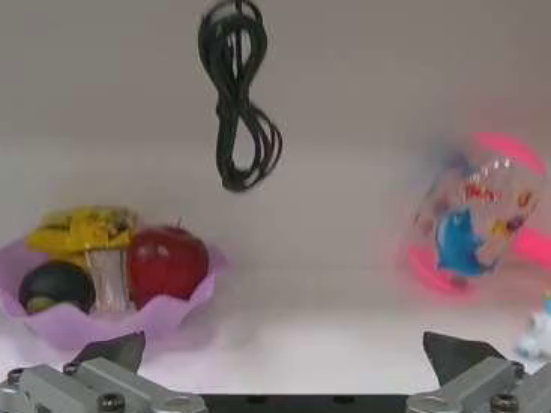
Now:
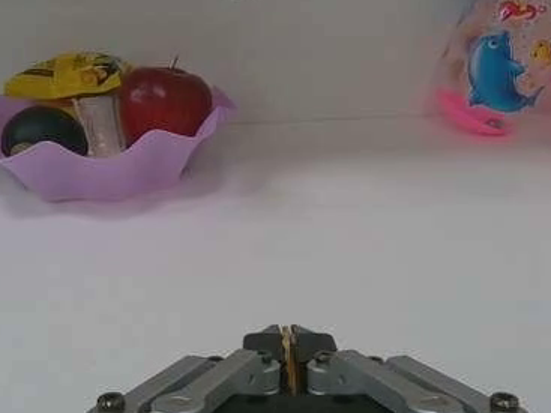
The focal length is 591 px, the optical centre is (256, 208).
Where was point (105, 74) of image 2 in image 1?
[116, 231]
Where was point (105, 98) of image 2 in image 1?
[114, 252]
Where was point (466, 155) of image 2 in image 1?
[432, 314]
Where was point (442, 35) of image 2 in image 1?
[414, 199]
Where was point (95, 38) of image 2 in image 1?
[106, 189]
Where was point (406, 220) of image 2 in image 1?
[376, 385]
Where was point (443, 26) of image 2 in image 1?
[415, 192]
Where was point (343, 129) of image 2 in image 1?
[324, 280]
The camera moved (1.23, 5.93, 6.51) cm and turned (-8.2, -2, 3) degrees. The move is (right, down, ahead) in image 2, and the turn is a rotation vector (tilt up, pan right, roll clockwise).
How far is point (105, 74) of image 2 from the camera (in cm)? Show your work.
Same point in image 1: (116, 231)
Lens distortion: small
Without the rotation = (116, 231) rotated by (8.2, 2, -3) degrees = (136, 153)
Parallax in y = 153 - 74 = 79 px
Pixels from centre = 153 - 208 = -55 px
Depth = (focal length * move down - pixels from centre * move ahead) / parallax = (591 * 5.93 - (-55) * 6.51) / 79 = (3504.63 - (-358.05)) / 79 = 3862.68 / 79 = 48.9 cm
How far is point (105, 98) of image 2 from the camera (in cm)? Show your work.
Same point in image 1: (114, 252)
Lens distortion: small
Without the rotation = (114, 252) rotated by (8.2, 2, -3) degrees = (136, 174)
Parallax in y = 174 - 98 = 76 px
Pixels from centre = 174 - 208 = -34 px
Depth = (focal length * move down - pixels from centre * move ahead) / parallax = (591 * 5.93 - (-34) * 6.51) / 76 = (3504.63 - (-221.34)) / 76 = 3725.97 / 76 = 49.0 cm
